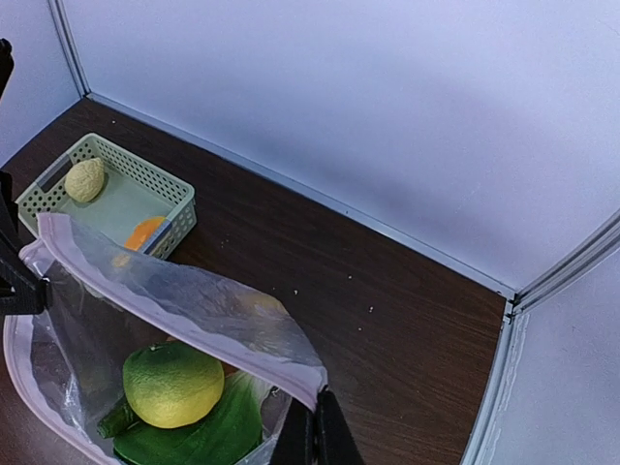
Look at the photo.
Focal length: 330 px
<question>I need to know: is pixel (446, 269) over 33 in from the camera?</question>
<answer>No</answer>
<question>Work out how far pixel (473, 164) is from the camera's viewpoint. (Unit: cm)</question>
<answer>40.3</answer>
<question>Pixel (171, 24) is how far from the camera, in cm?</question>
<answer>45.5</answer>
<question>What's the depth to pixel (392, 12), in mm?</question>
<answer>311</answer>
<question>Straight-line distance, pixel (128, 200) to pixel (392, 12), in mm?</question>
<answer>509</answer>
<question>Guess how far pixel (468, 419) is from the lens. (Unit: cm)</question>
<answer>38.2</answer>
